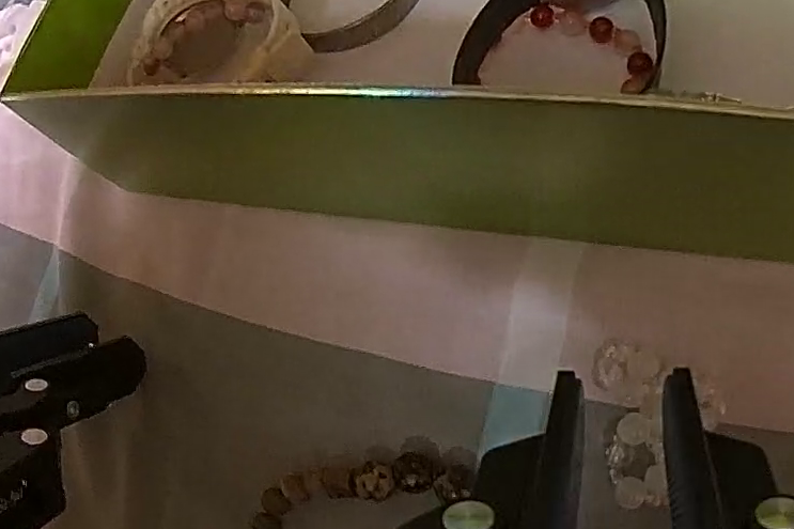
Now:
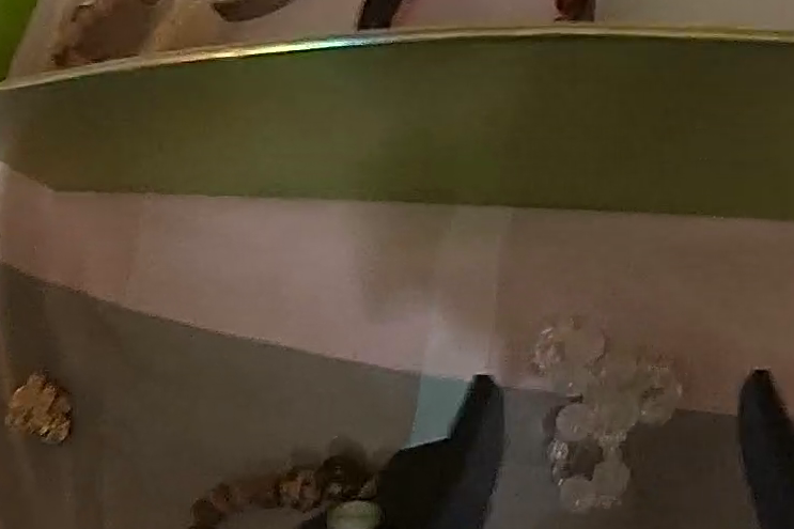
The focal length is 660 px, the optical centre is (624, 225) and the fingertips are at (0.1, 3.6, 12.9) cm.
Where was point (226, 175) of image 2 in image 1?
[311, 194]
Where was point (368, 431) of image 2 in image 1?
[441, 431]
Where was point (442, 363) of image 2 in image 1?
[515, 375]
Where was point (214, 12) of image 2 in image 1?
[303, 41]
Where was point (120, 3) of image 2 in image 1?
[211, 23]
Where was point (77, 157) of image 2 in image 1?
[159, 164]
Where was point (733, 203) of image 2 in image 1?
[775, 249]
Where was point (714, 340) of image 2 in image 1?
[754, 365]
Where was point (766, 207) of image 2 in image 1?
out of view
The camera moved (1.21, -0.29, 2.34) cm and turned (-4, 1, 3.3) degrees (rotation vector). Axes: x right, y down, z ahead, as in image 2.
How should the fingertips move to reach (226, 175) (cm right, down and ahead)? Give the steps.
Same point in image 1: (311, 194)
Lens distortion: too large to triangulate
Estimated depth ≈ 14.5 cm
Right of the camera ≈ -10.1 cm
Down from the camera ≈ -1.3 cm
From the fingertips = (right, down, depth) - fingertips = (-10.1, -1.3, 14.5) - (0.1, 3.6, 12.9) = (-10.2, -4.9, 1.6) cm
Between the fingers? no
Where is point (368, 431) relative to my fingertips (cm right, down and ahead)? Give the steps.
Same point in image 1: (441, 431)
Lens distortion: too large to triangulate
Estimated depth ≈ 14.0 cm
Right of the camera ≈ -6.0 cm
Down from the camera ≈ 4.8 cm
From the fingertips = (right, down, depth) - fingertips = (-6.0, 4.8, 14.0) - (0.1, 3.6, 12.9) = (-6.1, 1.2, 1.1) cm
Between the fingers? no
